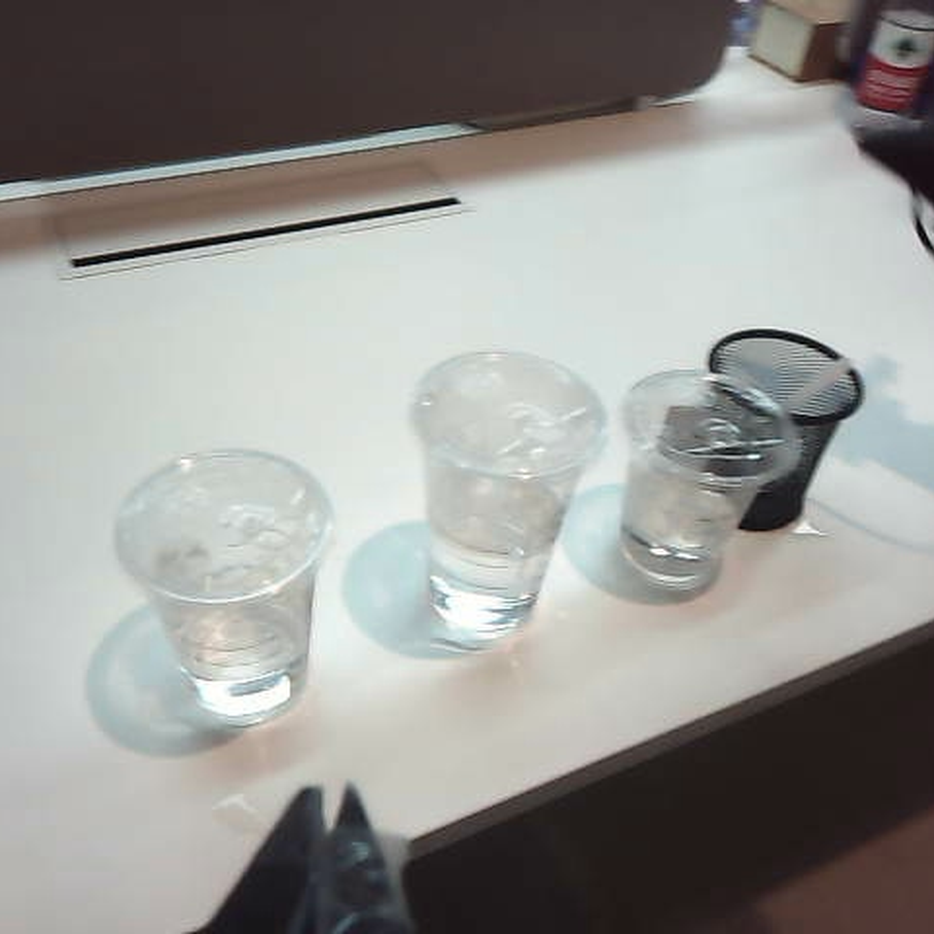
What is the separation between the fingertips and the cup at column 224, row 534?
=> 310 mm away.
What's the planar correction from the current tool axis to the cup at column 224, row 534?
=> Shift 79 mm left and 138 mm down.
